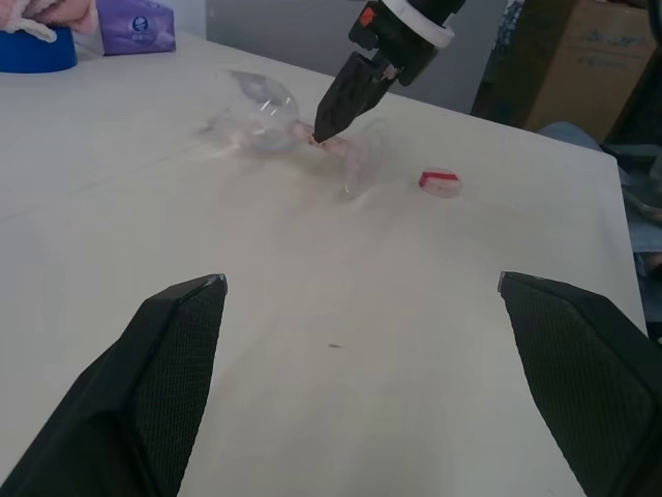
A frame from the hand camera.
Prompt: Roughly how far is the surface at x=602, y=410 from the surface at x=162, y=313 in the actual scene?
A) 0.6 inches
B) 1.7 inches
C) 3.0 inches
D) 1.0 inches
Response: C

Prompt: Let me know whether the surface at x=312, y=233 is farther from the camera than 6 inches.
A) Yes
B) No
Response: A

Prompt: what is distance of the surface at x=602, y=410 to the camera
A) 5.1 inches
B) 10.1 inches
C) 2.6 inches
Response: C

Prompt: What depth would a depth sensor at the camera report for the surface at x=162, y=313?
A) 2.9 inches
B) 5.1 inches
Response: A

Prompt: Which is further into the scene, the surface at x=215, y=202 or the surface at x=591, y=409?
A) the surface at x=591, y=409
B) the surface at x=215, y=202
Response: B

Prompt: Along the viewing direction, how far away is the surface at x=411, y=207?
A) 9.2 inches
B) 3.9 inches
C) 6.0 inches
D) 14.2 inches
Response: D

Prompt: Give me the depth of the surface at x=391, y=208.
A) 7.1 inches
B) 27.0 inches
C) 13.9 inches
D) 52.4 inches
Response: C

